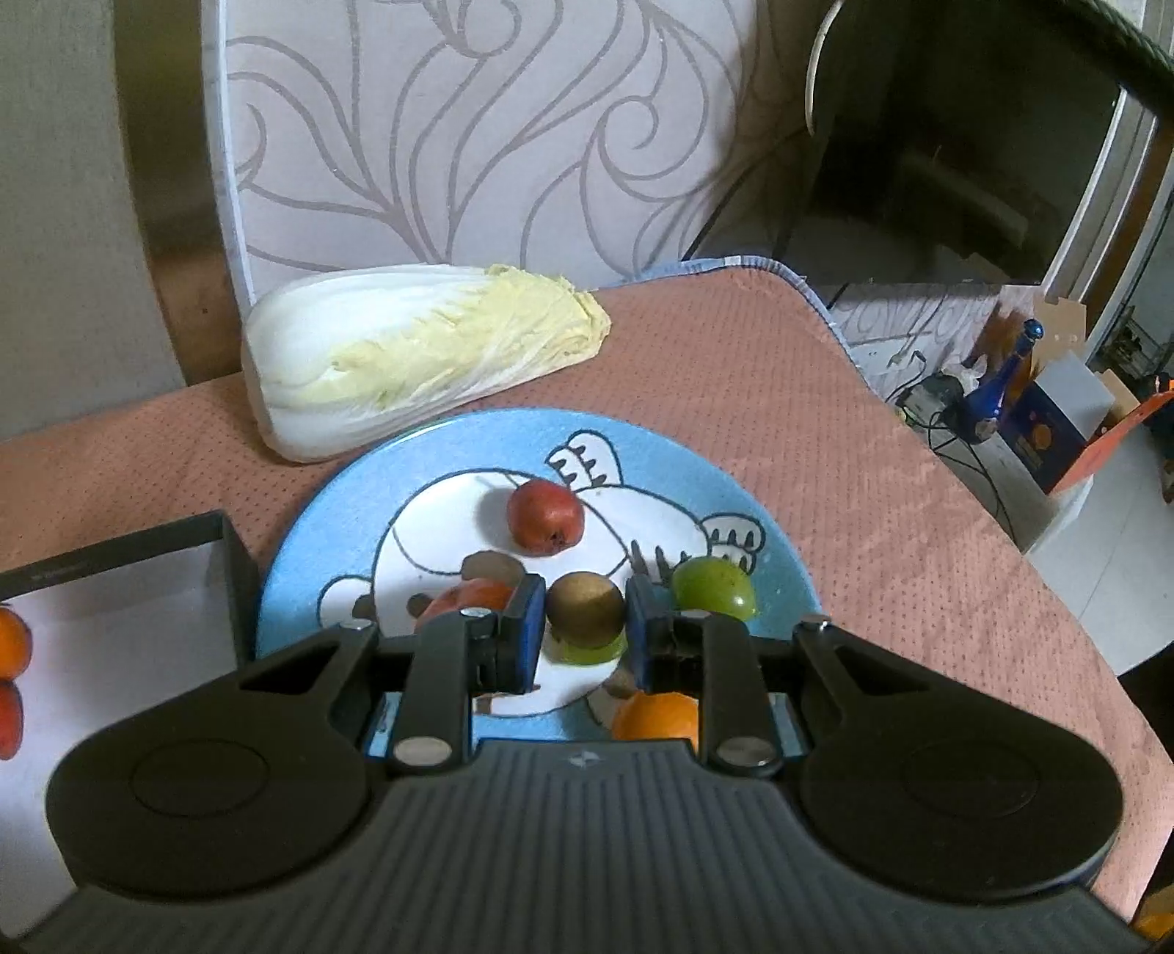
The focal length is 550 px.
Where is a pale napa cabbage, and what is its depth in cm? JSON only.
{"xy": [348, 359], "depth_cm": 20.3}
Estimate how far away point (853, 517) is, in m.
0.266
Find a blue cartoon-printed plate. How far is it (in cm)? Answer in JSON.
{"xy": [389, 531], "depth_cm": 20.9}
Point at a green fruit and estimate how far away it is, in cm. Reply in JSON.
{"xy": [711, 584], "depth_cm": 19.1}
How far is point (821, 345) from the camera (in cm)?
38.7
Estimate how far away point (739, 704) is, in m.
0.070
